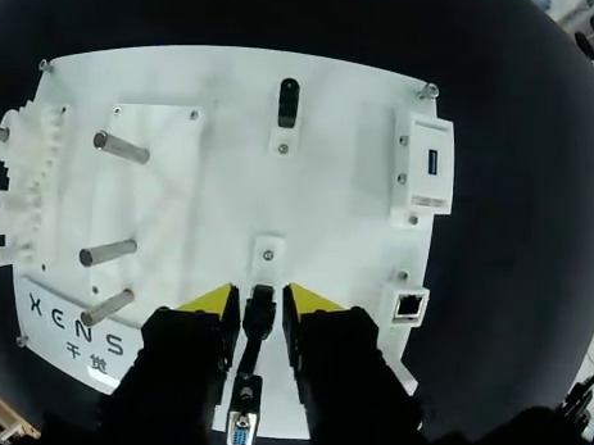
By how much does the camera's distance to the surface at 481,328 exceed its distance to the surface at 421,100?
Answer: 1.0 in
distance camera the surface at 54,100
1) 4.8 in
2) 9.7 in
3) 19.6 in
Answer: 1) 4.8 in
Find the distance between the surface at 327,280 and the camera.
1) 11.0 in
2) 5.6 in
3) 2.9 in
Answer: 2) 5.6 in
Can you tell how far the surface at 490,148 is from the camera?
1) 6.2 in
2) 3.0 in
Answer: 1) 6.2 in
Estimate the distance between the camera and the surface at 481,236.
1) 3.7 in
2) 6.3 in
Answer: 2) 6.3 in
